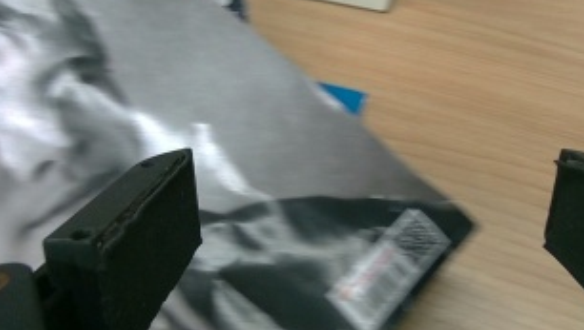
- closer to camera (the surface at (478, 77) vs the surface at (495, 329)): the surface at (495, 329)
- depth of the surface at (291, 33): 255 mm
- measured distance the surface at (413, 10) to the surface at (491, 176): 121 mm
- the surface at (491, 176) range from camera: 181 mm
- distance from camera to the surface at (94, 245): 64 mm
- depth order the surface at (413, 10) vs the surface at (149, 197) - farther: the surface at (413, 10)
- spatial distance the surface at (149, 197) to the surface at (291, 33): 200 mm
